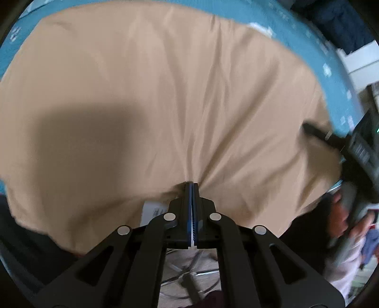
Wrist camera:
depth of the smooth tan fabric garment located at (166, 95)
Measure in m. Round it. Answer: Roughly 0.12 metres from the viewpoint.
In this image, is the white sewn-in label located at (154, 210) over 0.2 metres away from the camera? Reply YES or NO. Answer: NO
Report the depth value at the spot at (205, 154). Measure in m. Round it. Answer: That's 0.13 metres.
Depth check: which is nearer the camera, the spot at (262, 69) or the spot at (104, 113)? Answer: It's the spot at (104, 113).
